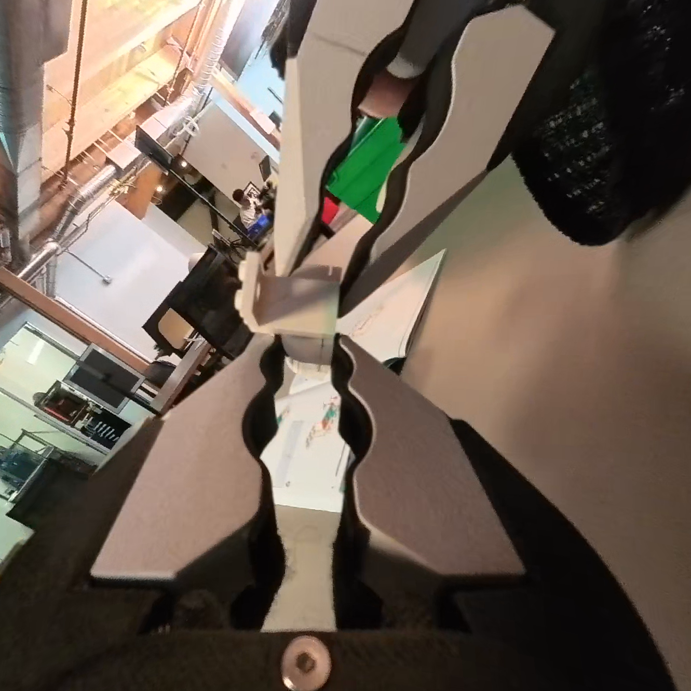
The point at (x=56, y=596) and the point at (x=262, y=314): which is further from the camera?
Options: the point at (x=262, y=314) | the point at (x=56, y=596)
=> the point at (x=262, y=314)
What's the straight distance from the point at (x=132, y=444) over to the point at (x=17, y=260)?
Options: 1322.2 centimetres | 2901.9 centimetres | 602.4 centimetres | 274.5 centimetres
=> 602.4 centimetres
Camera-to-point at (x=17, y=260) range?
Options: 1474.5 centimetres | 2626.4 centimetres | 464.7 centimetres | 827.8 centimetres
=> 464.7 centimetres
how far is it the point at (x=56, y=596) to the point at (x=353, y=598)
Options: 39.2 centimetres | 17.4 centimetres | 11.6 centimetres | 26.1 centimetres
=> 17.4 centimetres
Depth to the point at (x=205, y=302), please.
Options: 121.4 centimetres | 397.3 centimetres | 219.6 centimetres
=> 219.6 centimetres
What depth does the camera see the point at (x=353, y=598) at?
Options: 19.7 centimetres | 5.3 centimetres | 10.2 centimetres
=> 19.7 centimetres
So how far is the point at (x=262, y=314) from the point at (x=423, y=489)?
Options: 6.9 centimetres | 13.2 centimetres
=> 6.9 centimetres
